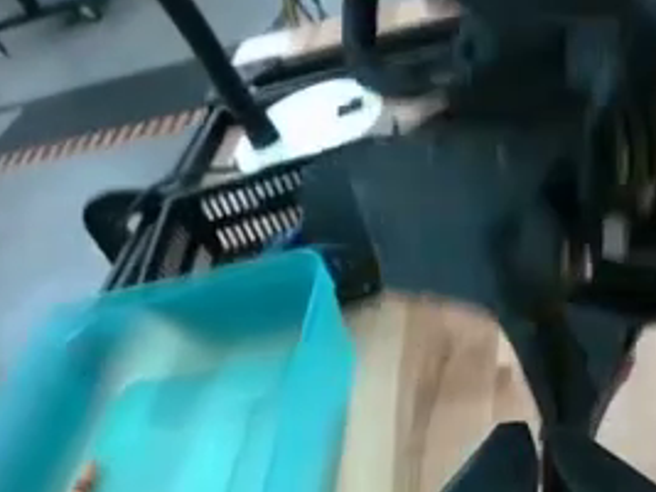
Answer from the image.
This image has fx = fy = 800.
From the lens, the point at (578, 348) is about twenty-four centimetres away.
Compared with the point at (455, 193), the point at (114, 333) is farther from the lens by thirty-three centimetres.
From the viewpoint of this photo, the point at (52, 11) is four hundred thirty-four centimetres away.
From the lens, the point at (382, 20) is about seventy-eight centimetres away.
The point at (20, 338) lies at roughly two hundred thirty-five centimetres from the camera.
